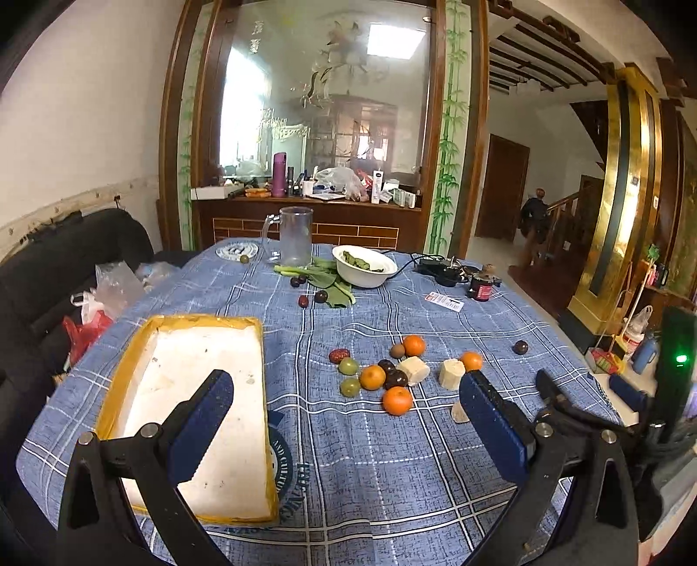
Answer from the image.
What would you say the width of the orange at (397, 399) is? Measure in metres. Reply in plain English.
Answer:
Roughly 0.036 m.
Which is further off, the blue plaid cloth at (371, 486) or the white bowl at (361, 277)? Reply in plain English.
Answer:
The white bowl is more distant.
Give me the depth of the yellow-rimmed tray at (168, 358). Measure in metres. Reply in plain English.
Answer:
Roughly 0.325 m.
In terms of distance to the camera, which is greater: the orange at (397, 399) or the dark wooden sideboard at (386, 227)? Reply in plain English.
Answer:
The dark wooden sideboard is more distant.
